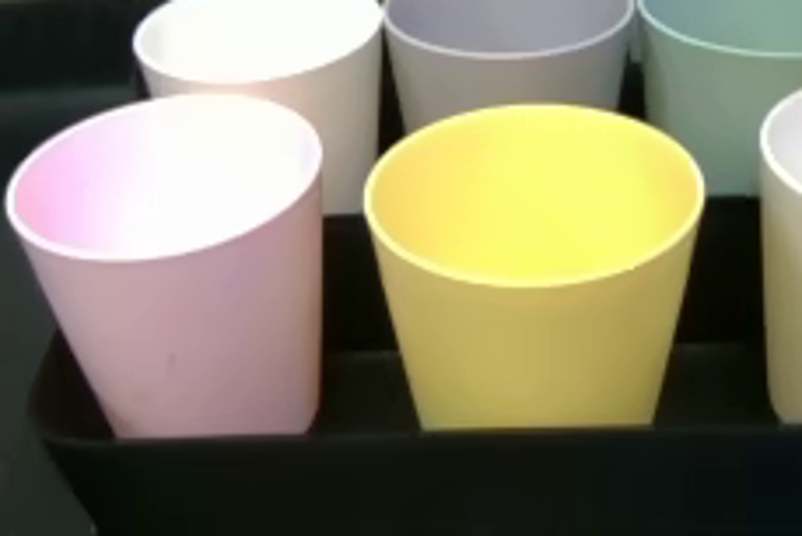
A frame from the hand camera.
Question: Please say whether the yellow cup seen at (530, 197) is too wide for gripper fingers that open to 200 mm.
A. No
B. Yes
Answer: A.

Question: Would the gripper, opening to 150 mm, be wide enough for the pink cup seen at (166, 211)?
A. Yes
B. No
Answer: A.

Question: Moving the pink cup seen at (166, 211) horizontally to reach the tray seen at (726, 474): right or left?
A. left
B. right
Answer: B.

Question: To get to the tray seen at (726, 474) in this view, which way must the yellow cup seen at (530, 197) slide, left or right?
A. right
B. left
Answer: A.

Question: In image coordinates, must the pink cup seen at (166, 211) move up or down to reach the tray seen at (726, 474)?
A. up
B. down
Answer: B.

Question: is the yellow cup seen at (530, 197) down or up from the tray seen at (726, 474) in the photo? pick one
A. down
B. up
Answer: B.

